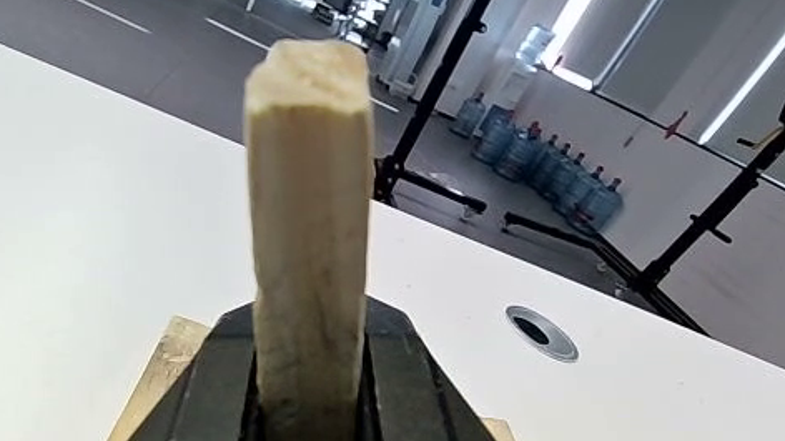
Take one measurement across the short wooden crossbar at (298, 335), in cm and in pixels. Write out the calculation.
Physical span ~ 1.3 cm
Edge pixels: (253, 335), (363, 335)
Apparent span = 363 - 253 = 110 px
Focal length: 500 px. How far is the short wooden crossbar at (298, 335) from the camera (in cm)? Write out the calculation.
Distance = focal length * physical span / apparent span = 500 * 1.3 / 110 = 5.9 cm
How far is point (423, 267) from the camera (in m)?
0.382
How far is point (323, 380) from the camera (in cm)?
6.0
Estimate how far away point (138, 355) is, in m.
0.203
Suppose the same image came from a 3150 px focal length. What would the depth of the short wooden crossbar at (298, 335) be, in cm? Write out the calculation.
Distance = focal length * physical span / apparent span = 3150 * 1.3 / 110 = 37.2 cm
